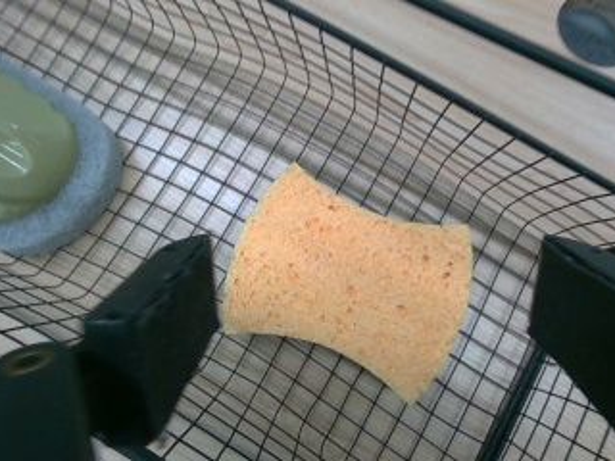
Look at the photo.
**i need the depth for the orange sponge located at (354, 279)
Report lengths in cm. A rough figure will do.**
17 cm.

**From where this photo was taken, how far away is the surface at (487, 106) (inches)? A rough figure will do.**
9 in.

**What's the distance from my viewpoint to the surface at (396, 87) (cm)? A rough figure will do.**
21 cm.

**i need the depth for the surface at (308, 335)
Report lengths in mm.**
172 mm.

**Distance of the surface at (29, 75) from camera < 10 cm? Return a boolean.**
False

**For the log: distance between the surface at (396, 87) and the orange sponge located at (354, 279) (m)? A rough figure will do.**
0.11 m.

